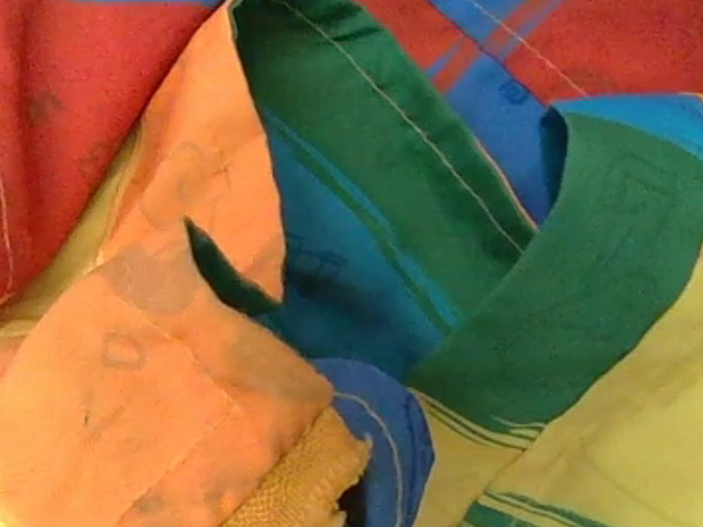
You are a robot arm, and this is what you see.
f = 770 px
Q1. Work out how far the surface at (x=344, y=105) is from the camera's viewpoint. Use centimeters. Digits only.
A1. 14.5

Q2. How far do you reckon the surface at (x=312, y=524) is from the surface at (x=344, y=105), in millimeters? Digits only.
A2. 85

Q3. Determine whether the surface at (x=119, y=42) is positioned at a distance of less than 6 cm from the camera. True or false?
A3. false

